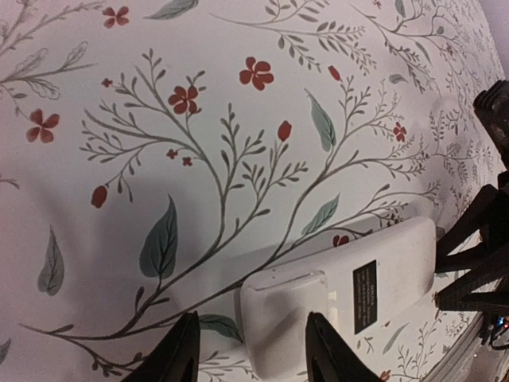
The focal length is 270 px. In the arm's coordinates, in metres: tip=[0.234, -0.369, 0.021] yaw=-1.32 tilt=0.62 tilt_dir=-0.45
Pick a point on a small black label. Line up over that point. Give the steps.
Small black label: at (364, 274)
Where the gripper would land: (247, 322)
Offset right in the image: about 0.059 m
Offset up in the image: about 0.012 m
Image right, in the arm's axes = (cos(yaw), sin(yaw)) = (cos(-1.32), sin(-1.32)) = (0.248, -0.969)
Image up, in the arm's axes = (-sin(yaw), cos(yaw)) = (0.969, 0.248)
Move = offset right * image right + offset up * image up = 0.059 * (0.248, -0.969) + 0.012 * (0.969, 0.248) = (0.026, -0.054) m
Goal = tip + move = (0.234, -0.369) + (0.026, -0.054) = (0.260, -0.423) m
Length of the move = sqrt(0.026^2 + (-0.054)^2) = 0.060 m
Lined up before moving (within 0.02 m)? 0.060 >= 0.02, so no
